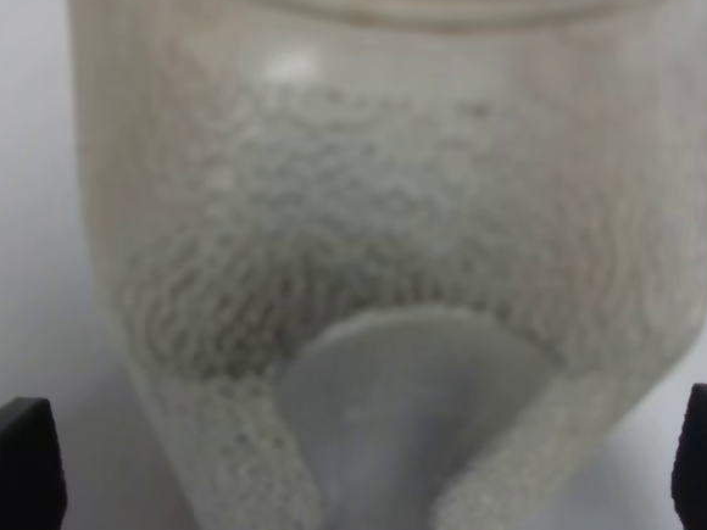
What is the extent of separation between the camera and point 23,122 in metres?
0.198

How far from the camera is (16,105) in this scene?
0.201 m

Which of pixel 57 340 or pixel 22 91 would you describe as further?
pixel 22 91

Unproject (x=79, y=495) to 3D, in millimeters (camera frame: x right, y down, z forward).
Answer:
(-53, 45, 143)

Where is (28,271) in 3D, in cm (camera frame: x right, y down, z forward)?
(-7.5, 0.1, 17.1)

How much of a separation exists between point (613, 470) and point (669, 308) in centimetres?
6.3

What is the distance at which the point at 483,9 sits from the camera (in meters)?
0.282

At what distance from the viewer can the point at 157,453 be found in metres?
0.150

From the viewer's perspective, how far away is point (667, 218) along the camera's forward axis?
0.224m

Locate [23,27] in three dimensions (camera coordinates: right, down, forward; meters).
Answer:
(-0.098, -0.070, 0.221)

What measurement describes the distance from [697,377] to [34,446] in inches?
5.85

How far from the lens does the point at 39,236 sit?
0.581 feet

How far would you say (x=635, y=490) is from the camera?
0.525ft

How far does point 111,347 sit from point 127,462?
0.027m

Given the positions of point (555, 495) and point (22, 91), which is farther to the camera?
point (22, 91)

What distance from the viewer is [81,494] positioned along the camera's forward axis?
0.143 metres

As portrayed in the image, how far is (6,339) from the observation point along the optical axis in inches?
6.30

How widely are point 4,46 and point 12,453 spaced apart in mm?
153

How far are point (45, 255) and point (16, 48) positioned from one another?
0.252 ft

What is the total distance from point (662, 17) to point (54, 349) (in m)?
0.234
